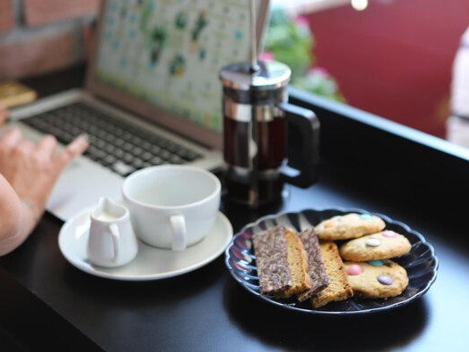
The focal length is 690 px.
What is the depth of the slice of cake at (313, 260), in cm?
76.0
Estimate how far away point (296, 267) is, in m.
0.760
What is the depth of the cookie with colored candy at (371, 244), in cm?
78.6
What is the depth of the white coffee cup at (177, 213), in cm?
85.3
